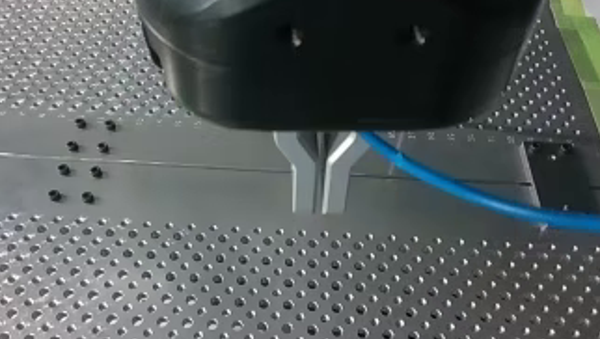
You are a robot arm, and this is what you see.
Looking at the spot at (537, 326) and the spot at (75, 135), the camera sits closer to the spot at (537, 326).
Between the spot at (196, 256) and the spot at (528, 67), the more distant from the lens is the spot at (528, 67).
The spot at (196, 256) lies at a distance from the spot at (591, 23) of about 56.0 cm.
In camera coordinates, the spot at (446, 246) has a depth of 50.5 cm.
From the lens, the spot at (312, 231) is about 50.6 cm away.
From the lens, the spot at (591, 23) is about 71.4 cm away.
